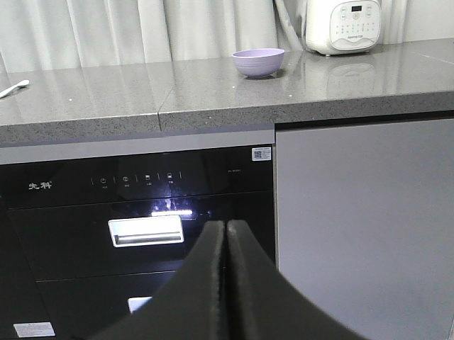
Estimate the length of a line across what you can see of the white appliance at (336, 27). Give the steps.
Real size: about 22.5 cm
Edges: (306, 27), (379, 27)
Size in pixels = 379 - 306 = 73 px
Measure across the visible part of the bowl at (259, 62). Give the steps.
Real size: about 11.5 cm
Edges: (235, 64), (281, 61)
Size in pixels = sqrt((281 - 235)^2 + (64 - 61)^2) = 46 px
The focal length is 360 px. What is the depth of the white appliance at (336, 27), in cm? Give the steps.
Depth = focal length * real size / size in pixels = 360 * 22.5 / 73 = 111.0 cm
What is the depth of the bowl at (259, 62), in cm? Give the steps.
Depth = focal length * real size / size in pixels = 360 * 11.5 / 46 = 90.0 cm
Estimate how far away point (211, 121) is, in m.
0.70
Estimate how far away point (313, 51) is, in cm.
120.9
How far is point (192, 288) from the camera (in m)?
0.08
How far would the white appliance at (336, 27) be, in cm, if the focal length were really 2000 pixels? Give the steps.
Depth = focal length * real size / size in pixels = 2000 * 22.5 / 73 = 616.4 cm
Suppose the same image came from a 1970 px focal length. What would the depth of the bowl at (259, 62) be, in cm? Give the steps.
Depth = focal length * real size / size in pixels = 1970 * 11.5 / 46 = 492.5 cm
